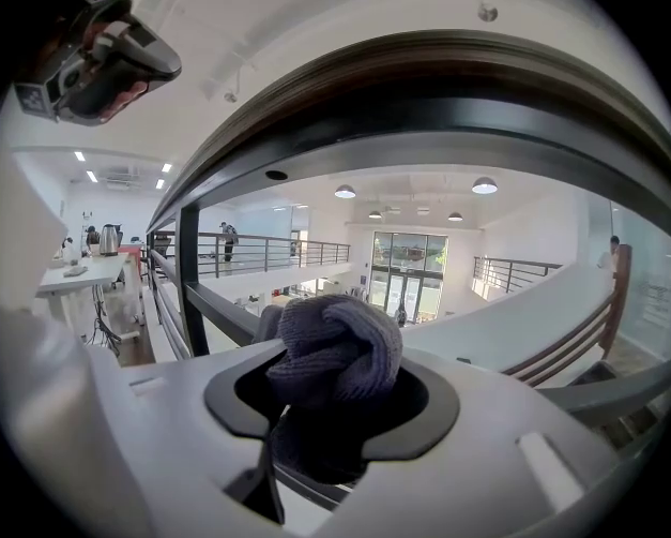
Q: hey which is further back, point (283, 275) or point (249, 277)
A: Point (283, 275)
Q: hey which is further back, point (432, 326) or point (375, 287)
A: Point (375, 287)
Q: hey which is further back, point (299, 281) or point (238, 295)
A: Point (299, 281)
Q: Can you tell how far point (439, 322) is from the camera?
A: 1.01 meters
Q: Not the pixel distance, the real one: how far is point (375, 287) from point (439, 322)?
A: 5.07 meters
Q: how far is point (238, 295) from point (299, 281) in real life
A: 1.49 meters
